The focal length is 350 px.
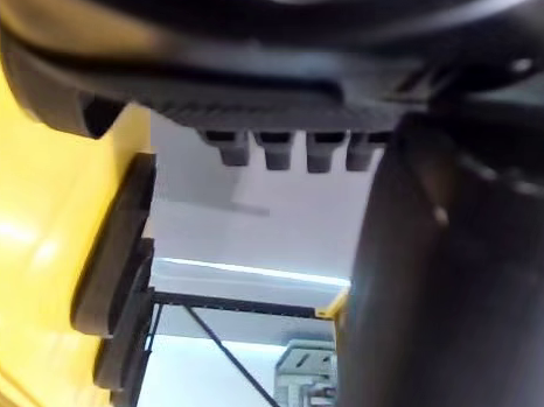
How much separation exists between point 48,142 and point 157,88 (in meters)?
0.07

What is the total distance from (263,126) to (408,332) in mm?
49

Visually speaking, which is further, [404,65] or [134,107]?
[134,107]

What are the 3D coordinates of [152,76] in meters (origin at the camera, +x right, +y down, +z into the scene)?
(-0.018, -0.019, 0.056)

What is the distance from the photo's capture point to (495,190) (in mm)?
46

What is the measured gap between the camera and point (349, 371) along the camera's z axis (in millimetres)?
71

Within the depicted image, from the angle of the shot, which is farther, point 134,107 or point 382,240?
point 134,107

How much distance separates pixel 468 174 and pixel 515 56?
2.0 centimetres

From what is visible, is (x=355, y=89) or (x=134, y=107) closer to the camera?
(x=355, y=89)

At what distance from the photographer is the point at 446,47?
0.05m

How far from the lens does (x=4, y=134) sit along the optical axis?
0.277ft

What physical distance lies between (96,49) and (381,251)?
5.5 centimetres

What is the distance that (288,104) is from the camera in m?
0.06

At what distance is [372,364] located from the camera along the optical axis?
0.06 m

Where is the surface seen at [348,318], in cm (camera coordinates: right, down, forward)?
(1.6, 2.4, 7.2)

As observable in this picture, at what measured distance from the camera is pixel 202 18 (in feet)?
0.16

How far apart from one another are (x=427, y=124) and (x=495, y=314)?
32 mm

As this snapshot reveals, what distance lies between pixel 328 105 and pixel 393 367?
48 mm

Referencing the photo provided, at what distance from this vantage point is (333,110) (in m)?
0.06

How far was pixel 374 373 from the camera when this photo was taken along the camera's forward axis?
0.208 ft

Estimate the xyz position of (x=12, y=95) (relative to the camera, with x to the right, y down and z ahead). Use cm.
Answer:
(-5.2, -2.2, 7.7)
